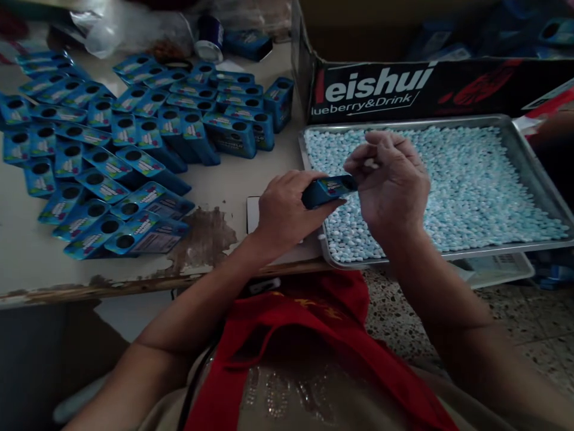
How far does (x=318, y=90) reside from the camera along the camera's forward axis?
0.331 m

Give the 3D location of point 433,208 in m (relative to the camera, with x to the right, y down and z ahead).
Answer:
(0.291, -0.018, 0.368)

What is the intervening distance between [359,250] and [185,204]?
33.6 cm

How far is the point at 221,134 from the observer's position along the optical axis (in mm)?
350

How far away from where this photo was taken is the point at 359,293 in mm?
427

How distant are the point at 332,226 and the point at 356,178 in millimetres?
129

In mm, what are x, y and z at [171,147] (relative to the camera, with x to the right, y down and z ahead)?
(-205, -160, 352)

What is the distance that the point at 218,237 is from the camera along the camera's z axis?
367 mm

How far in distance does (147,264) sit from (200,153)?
0.919 ft

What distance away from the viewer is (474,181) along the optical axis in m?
0.396

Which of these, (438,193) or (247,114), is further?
(438,193)

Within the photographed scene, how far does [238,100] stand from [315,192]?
291mm

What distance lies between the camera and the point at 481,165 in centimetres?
41.7

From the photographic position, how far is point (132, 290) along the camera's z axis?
32.8 centimetres

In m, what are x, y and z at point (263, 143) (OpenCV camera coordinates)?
(-0.049, -0.196, 0.403)

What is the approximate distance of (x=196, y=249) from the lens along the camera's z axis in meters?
0.359

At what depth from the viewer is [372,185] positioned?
22.9 centimetres

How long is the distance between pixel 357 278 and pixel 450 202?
11.57 inches

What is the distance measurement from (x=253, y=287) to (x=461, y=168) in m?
0.570
